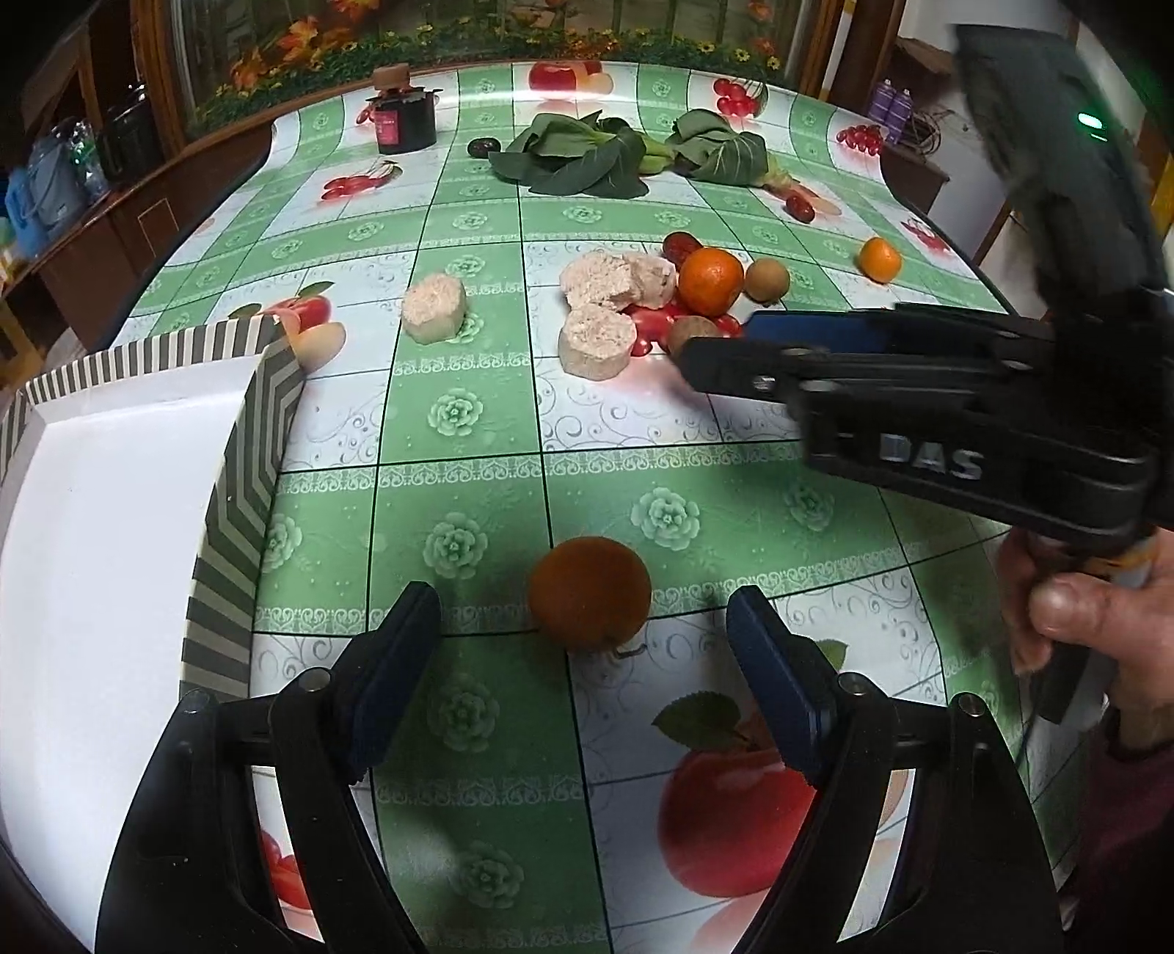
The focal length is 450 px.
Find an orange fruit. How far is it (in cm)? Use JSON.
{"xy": [711, 276], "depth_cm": 18.0}
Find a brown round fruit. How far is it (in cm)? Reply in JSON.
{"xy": [588, 597], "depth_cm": 10.5}
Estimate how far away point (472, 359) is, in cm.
17.7
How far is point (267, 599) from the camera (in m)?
0.119
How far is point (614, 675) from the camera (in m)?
0.119
